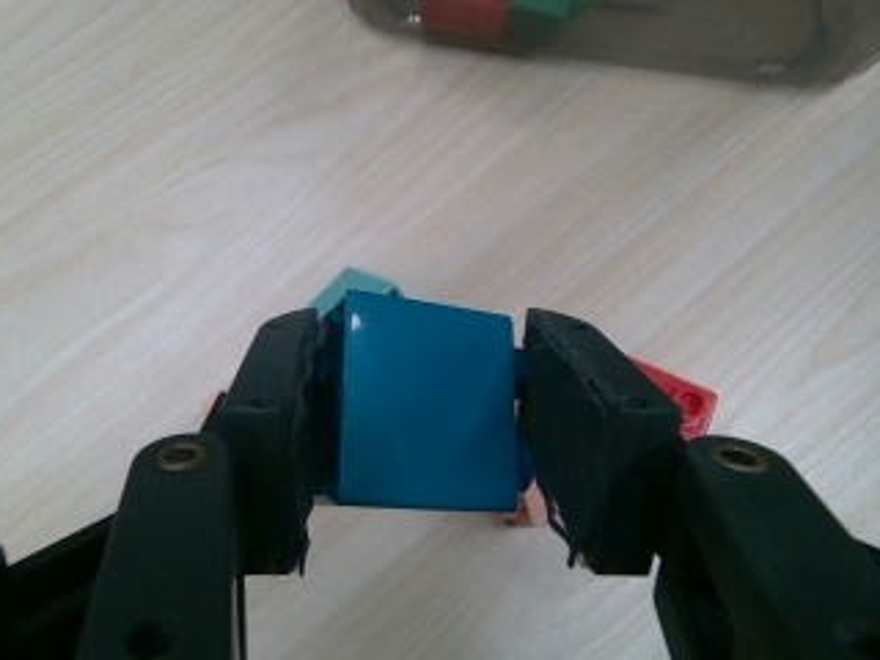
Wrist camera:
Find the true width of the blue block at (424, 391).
~1.1 inches
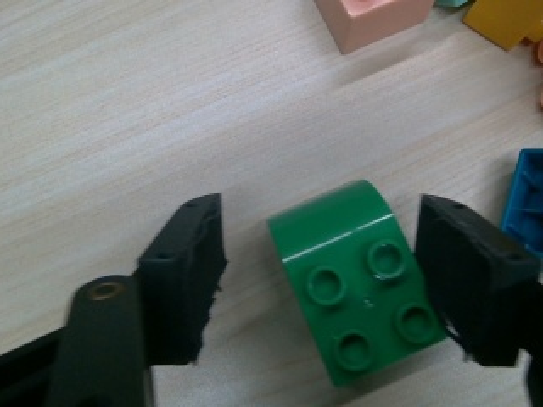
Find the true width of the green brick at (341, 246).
~1.1 inches
